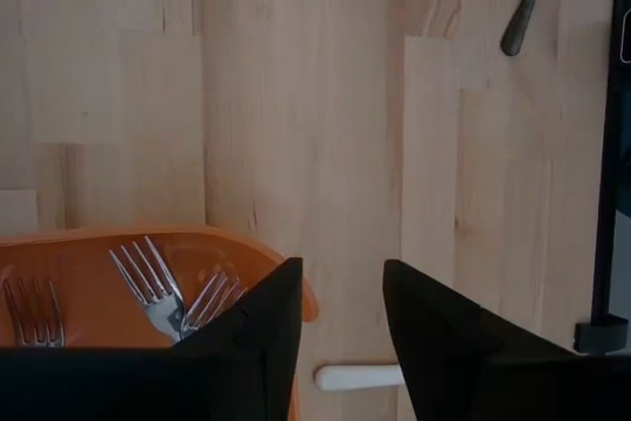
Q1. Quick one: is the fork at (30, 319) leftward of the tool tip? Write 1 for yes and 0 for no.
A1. 1

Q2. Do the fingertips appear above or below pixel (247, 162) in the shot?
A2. Below

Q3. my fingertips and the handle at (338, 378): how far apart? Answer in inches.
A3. 7.5 inches

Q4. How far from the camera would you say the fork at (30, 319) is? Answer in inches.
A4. 8.4 inches

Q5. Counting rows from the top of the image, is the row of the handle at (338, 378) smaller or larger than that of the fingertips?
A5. Larger

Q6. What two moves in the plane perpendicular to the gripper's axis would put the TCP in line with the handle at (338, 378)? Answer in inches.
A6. 0.2 inches right, 5.9 inches down

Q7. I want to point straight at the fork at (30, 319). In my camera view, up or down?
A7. Down

